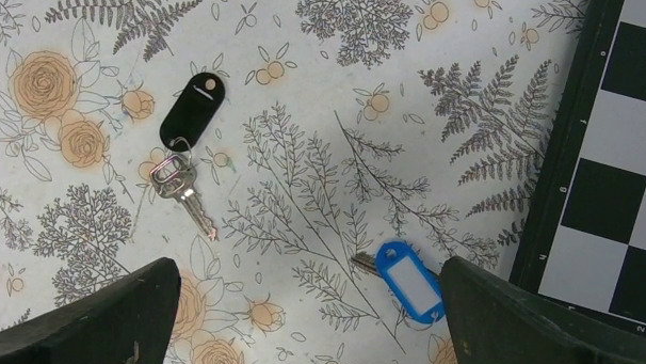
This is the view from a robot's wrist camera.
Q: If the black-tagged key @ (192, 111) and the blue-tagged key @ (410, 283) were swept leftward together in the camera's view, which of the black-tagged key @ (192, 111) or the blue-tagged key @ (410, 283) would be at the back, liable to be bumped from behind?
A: the blue-tagged key
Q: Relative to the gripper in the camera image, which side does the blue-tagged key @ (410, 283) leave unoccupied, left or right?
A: left
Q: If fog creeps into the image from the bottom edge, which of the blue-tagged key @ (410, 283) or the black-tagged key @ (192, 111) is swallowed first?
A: the blue-tagged key
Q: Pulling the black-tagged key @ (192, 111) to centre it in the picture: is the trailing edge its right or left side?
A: left
